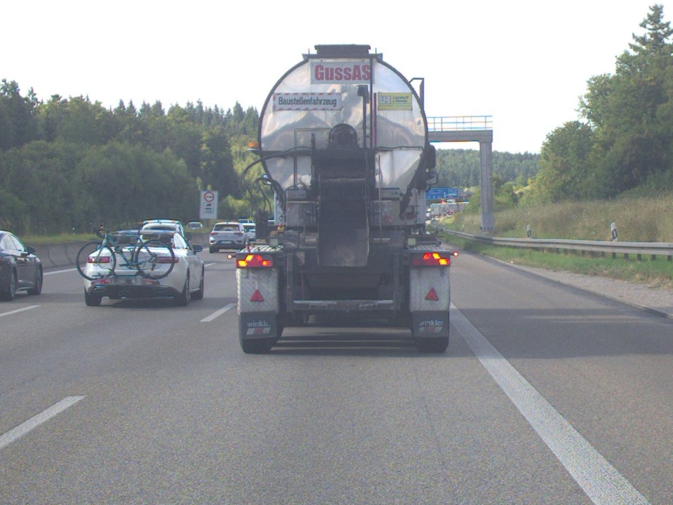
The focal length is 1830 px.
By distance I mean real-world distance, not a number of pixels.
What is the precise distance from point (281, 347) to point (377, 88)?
3.13m

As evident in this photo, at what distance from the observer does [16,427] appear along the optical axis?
45.1ft

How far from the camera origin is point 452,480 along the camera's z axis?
35.8 ft

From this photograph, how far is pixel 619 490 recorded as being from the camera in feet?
34.5

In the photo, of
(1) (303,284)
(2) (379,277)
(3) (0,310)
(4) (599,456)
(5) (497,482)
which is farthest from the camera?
(3) (0,310)

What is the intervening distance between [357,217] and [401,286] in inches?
37.5

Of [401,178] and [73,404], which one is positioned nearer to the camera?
[73,404]

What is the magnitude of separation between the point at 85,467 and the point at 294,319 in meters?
9.74

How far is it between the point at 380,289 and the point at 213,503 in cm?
1069

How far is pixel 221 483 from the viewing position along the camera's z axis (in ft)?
35.4

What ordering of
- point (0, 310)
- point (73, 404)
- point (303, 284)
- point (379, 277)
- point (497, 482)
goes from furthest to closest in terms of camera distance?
point (0, 310)
point (303, 284)
point (379, 277)
point (73, 404)
point (497, 482)

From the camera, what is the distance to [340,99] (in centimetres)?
2117

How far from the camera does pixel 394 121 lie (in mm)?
21116

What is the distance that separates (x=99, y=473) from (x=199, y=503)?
147cm

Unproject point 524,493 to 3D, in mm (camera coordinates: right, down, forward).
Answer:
(1069, 1358, 10382)

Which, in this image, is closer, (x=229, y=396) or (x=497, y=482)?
(x=497, y=482)

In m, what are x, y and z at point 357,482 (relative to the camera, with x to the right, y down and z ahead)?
(0.12, 1.35, 10.88)

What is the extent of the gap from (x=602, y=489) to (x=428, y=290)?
10.0 meters

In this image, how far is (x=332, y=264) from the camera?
20.5m

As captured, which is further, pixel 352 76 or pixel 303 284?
pixel 303 284

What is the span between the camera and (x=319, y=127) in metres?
21.2

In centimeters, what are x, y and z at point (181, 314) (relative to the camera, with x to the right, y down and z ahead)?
(-253, 100, 2997)

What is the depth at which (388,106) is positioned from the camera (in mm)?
21163
